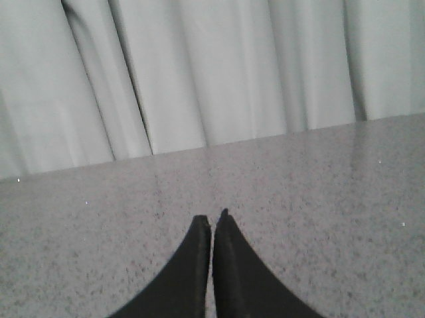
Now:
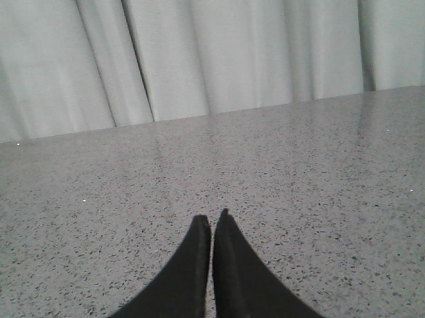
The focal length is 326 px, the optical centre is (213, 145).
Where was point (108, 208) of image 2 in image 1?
[108, 246]
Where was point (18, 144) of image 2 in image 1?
[18, 179]
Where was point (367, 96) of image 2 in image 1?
[359, 126]
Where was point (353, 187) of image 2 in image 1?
[347, 221]
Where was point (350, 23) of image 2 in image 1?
[338, 58]
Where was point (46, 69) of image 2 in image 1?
[47, 106]
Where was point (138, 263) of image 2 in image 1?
hidden
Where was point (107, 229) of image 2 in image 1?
[108, 268]
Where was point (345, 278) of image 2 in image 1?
[341, 314]
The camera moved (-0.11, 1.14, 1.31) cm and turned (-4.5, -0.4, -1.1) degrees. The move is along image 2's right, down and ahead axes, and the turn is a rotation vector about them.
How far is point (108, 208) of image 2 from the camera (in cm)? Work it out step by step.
Same point in image 1: (108, 246)
Lens distortion: small
Without the rotation = (108, 246) rotated by (4.5, 0.4, 1.1) degrees = (111, 216)
Parallax in y = 216 - 208 = 8 px, too small to triangulate
Depth by eye ≈ 33.7 cm
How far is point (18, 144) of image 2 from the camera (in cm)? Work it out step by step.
Same point in image 1: (18, 179)
Lens distortion: small
Without the rotation = (18, 179) rotated by (4.5, 0.4, 1.1) degrees = (22, 150)
Parallax in y = 150 - 144 = 6 px, too small to triangulate
Depth by eye ≈ 59.5 cm
